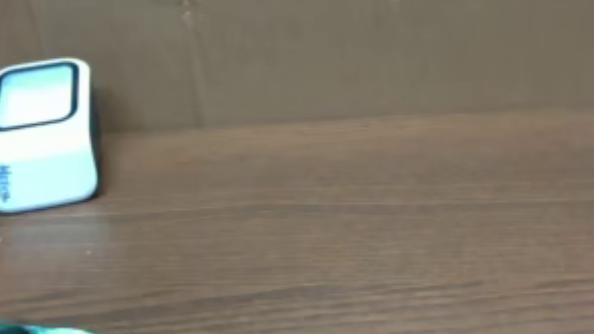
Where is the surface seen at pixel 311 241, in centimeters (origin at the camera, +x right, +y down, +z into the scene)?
(1.0, 5.1, 45.6)

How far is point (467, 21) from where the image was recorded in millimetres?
582

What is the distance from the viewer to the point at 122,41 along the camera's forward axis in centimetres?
62.2

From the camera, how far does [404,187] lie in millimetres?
508

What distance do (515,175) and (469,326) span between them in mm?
177

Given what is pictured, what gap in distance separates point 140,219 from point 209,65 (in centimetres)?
18.5

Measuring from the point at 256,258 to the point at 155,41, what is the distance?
27.2 centimetres

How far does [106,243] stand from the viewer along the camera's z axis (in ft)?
1.573

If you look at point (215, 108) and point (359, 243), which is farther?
point (215, 108)

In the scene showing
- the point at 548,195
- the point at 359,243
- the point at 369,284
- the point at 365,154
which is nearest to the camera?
the point at 369,284

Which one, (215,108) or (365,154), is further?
(215,108)

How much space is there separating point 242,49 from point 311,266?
25.9cm

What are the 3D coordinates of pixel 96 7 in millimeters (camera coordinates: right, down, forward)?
(-188, -150, 608)

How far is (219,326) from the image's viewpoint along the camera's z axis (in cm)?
38.9

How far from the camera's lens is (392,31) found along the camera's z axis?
1.943 feet

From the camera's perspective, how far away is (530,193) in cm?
48.4

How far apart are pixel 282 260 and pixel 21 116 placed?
254mm

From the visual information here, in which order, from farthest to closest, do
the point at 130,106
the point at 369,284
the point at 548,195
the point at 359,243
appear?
the point at 130,106
the point at 548,195
the point at 359,243
the point at 369,284

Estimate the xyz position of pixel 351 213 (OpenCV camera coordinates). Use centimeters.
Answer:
(4.0, 3.4, 48.3)

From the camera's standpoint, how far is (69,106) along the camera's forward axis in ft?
1.770

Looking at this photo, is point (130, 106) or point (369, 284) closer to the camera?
point (369, 284)

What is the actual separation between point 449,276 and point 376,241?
0.195 ft

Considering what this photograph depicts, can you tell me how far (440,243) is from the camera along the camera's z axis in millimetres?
439
